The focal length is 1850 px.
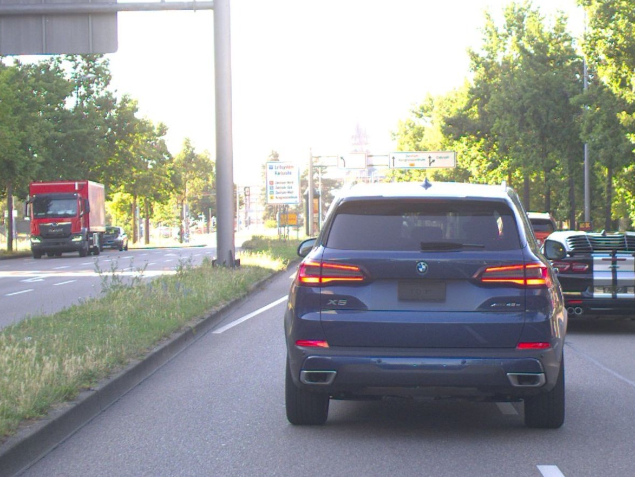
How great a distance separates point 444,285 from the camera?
11.8 metres

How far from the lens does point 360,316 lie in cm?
1190

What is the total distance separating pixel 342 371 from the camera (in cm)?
1180

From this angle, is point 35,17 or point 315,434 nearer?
point 315,434

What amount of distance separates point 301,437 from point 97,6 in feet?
97.5

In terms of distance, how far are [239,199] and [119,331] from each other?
2149 centimetres

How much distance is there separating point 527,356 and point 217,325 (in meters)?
11.7

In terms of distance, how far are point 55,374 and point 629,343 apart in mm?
10357

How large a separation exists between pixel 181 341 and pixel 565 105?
174 feet

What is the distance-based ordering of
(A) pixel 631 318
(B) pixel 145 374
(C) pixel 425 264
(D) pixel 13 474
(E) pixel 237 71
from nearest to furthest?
(D) pixel 13 474 < (C) pixel 425 264 < (B) pixel 145 374 < (A) pixel 631 318 < (E) pixel 237 71

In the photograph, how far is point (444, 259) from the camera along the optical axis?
38.7 ft

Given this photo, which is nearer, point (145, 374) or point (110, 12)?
point (145, 374)

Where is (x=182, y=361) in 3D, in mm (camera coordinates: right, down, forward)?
(-1364, 1232, 18852)

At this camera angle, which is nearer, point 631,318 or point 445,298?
point 445,298

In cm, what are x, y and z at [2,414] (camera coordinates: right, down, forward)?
(-195, 108, 1154)

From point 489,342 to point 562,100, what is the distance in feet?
197

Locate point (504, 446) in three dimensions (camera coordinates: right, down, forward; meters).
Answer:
(1.24, 1.37, 12.23)

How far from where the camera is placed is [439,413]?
12.3m

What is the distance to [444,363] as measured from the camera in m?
11.8

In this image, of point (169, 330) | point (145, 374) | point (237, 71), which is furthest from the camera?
point (237, 71)

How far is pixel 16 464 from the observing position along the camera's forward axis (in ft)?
33.7

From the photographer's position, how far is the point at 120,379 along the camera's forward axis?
15.0 meters

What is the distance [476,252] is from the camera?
11.9 m
